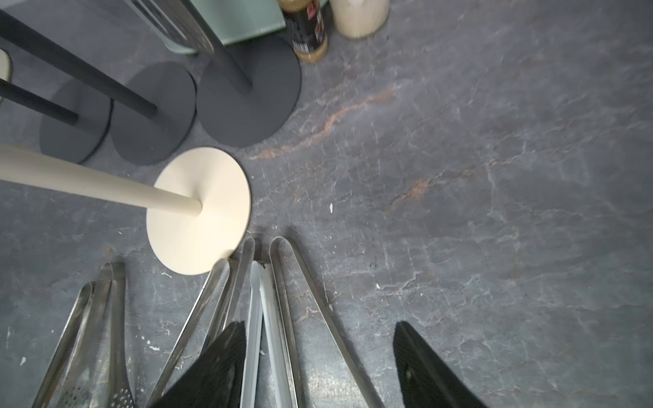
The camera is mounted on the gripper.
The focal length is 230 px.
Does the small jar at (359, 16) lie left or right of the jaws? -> Right.
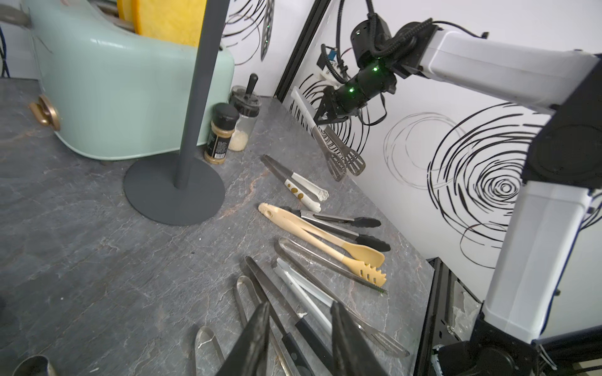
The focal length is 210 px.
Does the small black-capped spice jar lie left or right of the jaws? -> Left.
